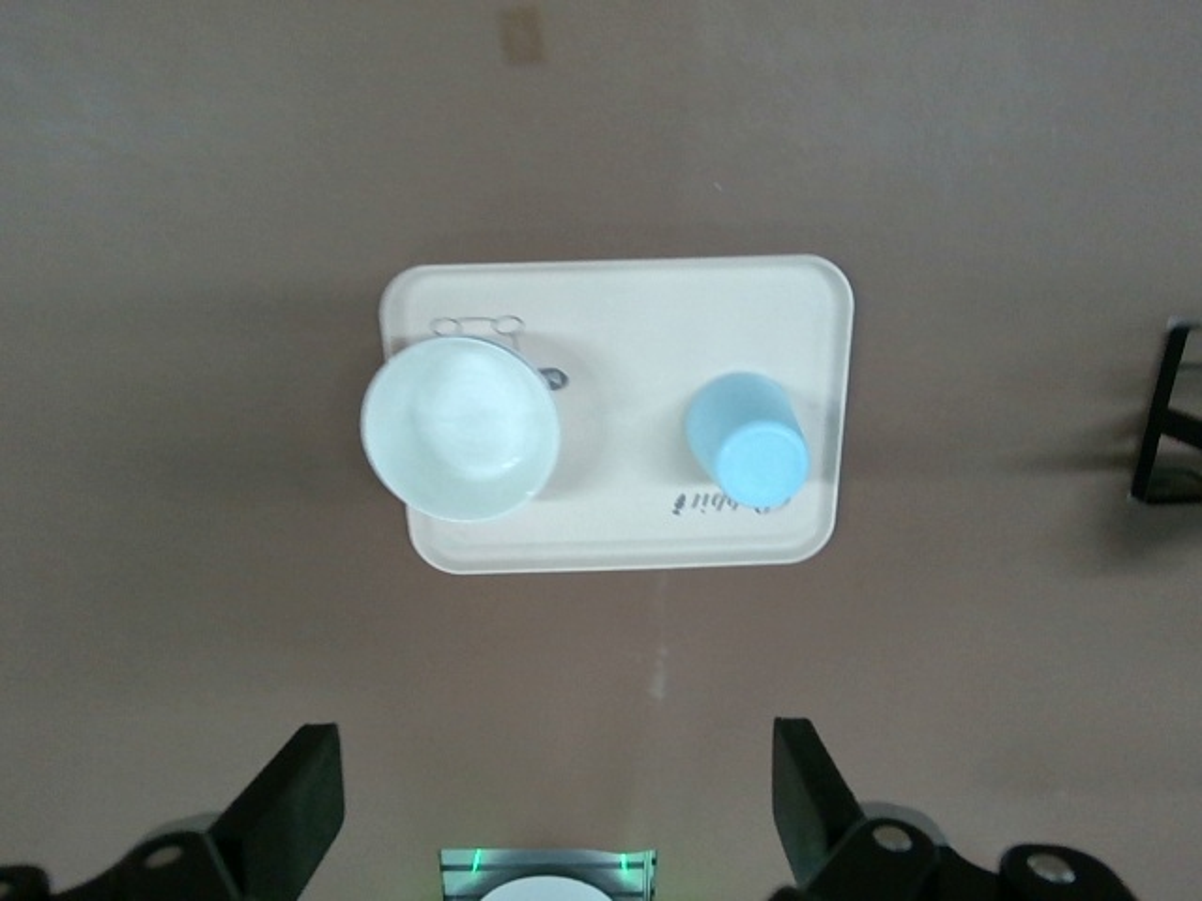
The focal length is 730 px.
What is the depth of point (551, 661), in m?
0.573
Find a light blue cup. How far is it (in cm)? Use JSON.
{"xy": [740, 423], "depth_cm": 42.5}
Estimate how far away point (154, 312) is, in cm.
47.2
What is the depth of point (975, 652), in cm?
57.9
